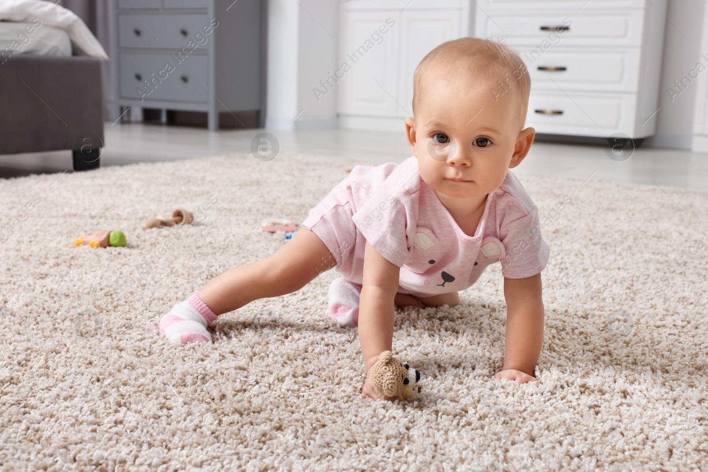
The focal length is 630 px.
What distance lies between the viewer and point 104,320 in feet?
2.54

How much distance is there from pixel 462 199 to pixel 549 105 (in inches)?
103

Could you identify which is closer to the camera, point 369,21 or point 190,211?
point 190,211

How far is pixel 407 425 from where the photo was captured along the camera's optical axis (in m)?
0.55

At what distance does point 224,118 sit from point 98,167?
76.1 inches

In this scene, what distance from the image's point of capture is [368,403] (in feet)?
1.94

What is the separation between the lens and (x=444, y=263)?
73 centimetres

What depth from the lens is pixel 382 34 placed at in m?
3.49

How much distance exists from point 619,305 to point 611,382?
28 cm

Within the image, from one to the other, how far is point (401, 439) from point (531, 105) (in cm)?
288

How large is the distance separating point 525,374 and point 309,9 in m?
3.27

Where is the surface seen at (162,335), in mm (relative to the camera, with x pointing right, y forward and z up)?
(-223, 730, -117)

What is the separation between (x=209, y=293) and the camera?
30.3 inches

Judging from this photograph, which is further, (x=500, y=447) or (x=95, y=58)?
(x=95, y=58)

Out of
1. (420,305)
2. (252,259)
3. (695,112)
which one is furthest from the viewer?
(695,112)

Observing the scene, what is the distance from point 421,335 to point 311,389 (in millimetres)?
200

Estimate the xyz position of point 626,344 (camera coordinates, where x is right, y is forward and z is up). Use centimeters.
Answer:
(33, 75, -13)

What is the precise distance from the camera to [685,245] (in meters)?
1.23

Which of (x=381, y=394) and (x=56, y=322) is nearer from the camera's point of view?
(x=381, y=394)

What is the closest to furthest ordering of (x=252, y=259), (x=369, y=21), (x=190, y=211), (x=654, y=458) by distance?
(x=654, y=458)
(x=252, y=259)
(x=190, y=211)
(x=369, y=21)

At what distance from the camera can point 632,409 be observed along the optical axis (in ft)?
1.91

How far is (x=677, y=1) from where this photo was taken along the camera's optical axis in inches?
118

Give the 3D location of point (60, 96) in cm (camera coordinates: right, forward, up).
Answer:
(-93, 198, 44)
